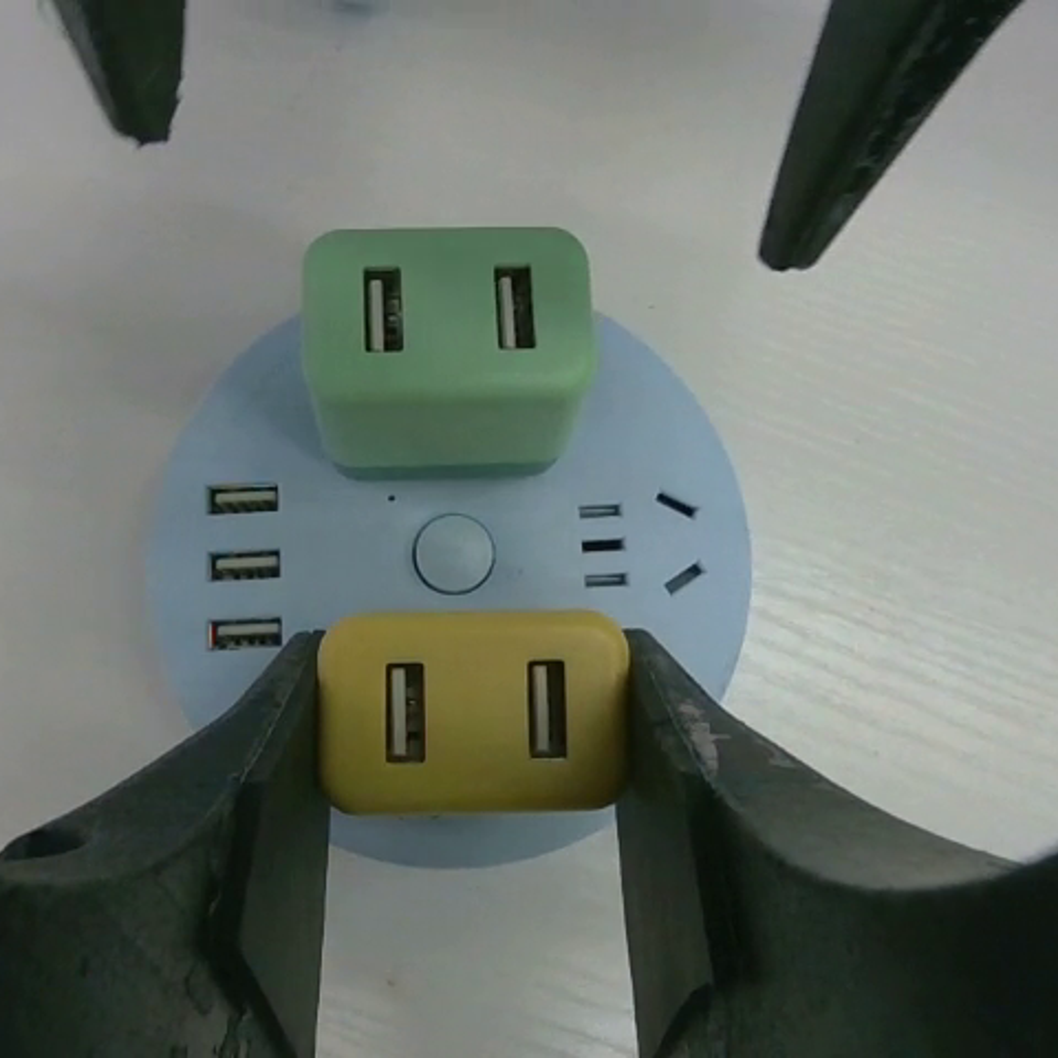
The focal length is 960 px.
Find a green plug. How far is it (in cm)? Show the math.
Location: (450, 329)
Endpoints: (302, 354), (596, 351)
Size in pixels = √((596 - 302)² + (354 - 351)²) = 294 px
True size ≈ 4.7 cm
Depth = focal length × true size / size in pixels = 960 × 4.7 / 294 = 15.3 cm
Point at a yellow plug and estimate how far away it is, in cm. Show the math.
Location: (470, 699)
Endpoints: (473, 614), (475, 810)
Size in pixels = √((475 - 473)² + (810 - 614)²) = 196 px
True size ≈ 2.6 cm
Depth = focal length × true size / size in pixels = 960 × 2.6 / 196 = 12.7 cm
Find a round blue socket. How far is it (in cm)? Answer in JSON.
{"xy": [296, 545], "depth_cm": 18.8}
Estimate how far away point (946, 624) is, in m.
0.198
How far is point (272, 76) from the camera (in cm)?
22.5
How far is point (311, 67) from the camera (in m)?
0.226
